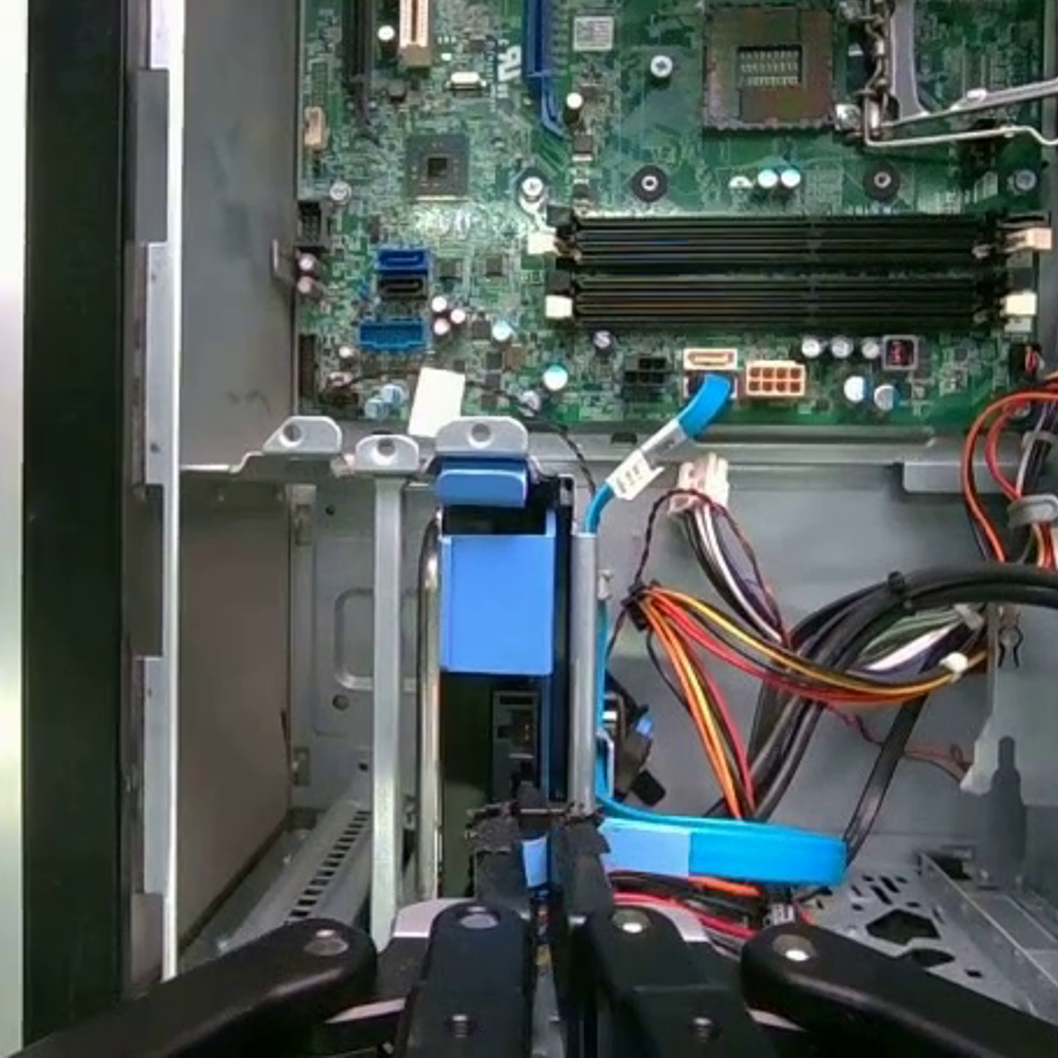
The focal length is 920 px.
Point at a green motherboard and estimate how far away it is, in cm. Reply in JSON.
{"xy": [622, 87], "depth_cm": 30.9}
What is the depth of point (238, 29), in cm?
27.1
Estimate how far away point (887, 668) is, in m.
0.284
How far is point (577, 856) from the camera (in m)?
0.146
